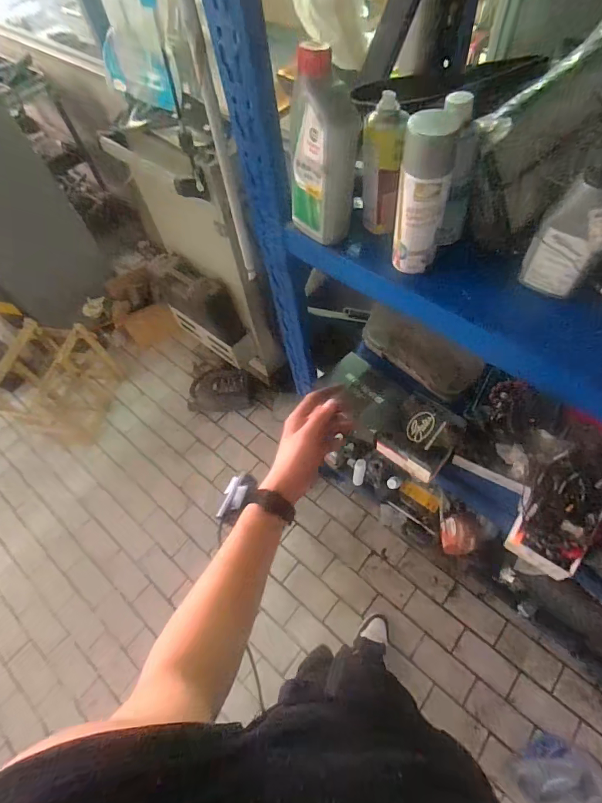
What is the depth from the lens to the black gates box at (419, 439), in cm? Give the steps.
Opposite edges: (383, 421), (453, 456)
True size across the view: about 19.0 cm
Size in the image = sqrt((453 - 383)^2 + (456 - 421)^2) = 78 px
Focal length: about 410 px
Distance = focal length * true size / size in the image = 410 * 19.0 / 78 = 99.9 cm
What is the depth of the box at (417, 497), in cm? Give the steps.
Opposite edges: (401, 484), (440, 505)
True size across the view: about 15.5 cm
Size in the image = sqrt((440 - 401)^2 + (505 - 484)^2) = 44 px
Distance = focal length * true size / size in the image = 410 * 15.5 / 44 = 144.4 cm
